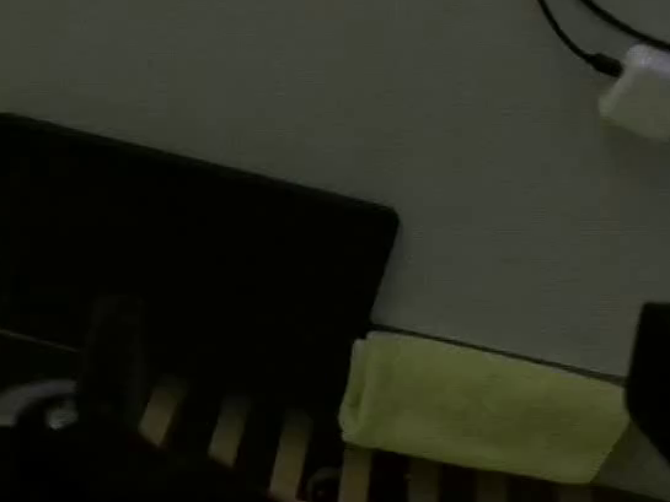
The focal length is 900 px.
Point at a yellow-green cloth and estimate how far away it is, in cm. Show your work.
Position in the image: (457, 405)
Edges: (347, 383), (619, 436)
Apparent size = sqrt((619 - 347)**2 + (436 - 383)**2) = 277 px
True size ~ 21.5 cm
Depth = focal length * true size / apparent size = 900 * 21.5 / 277 = 69.9 cm
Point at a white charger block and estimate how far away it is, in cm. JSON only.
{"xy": [649, 101], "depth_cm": 52.3}
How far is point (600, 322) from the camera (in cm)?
66.5
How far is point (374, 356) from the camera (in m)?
0.68
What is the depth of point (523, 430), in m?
0.70
